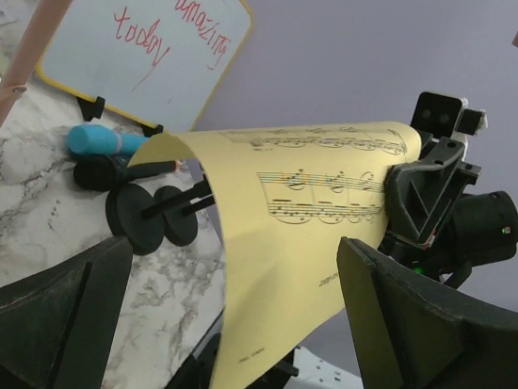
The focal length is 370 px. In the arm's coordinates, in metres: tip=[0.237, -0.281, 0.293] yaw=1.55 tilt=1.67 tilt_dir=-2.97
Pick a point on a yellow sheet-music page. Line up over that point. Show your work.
Yellow sheet-music page: pixel (296, 189)
Going straight down, the gripper lands at: (223, 250)
Error right in the image: about 0.021 m
Error up in the image: about 0.047 m
Image right, in the arm's axes = (cos(yaw), sin(yaw)) = (cos(1.55), sin(1.55)) = (0.021, 1.000)
Image up, in the arm's axes = (-sin(yaw), cos(yaw)) = (-1.000, 0.021)
Move = error right * image right + error up * image up = 0.021 * (0.021, 1.000) + 0.047 * (-1.000, 0.021) = (-0.047, 0.022) m
New position = tip + move = (0.237, -0.281) + (-0.047, 0.022) = (0.190, -0.259) m
Distance to move = sqrt((-0.047)^2 + 0.022^2) = 0.052 m
Lined up already (within 0.02 m)? 0.052 >= 0.02, so no
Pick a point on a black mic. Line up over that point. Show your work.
Black mic: pixel (99, 173)
Going straight down, the gripper lands at: (223, 250)
Error right in the image: about 0.044 m (measured parallel to the ground, though from here the point appears left of the landing spot)
Error up in the image: about 0.282 m
Image right, in the arm's axes = (cos(yaw), sin(yaw)) = (cos(1.55), sin(1.55)) = (0.021, 1.000)
Image up, in the arm's axes = (-sin(yaw), cos(yaw)) = (-1.000, 0.021)
Move = error right * image right + error up * image up = 0.044 * (0.021, 1.000) + 0.282 * (-1.000, 0.021) = (-0.281, 0.050) m
New position = tip + move = (0.237, -0.281) + (-0.281, 0.050) = (-0.044, -0.231) m
Distance to move = sqrt((-0.281)^2 + 0.050^2) = 0.285 m
Lined up already (within 0.02 m)? 0.285 >= 0.02, so no
